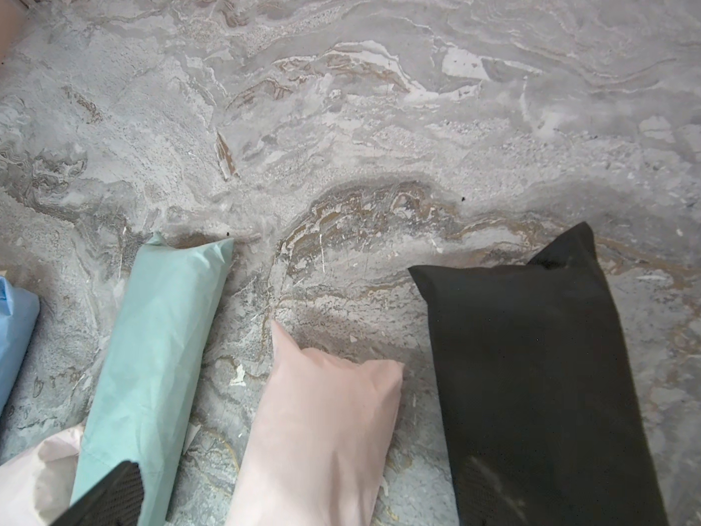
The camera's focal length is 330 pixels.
Fingertips to the light blue sleeve at pixel [138, 419]: how far?
148 millimeters
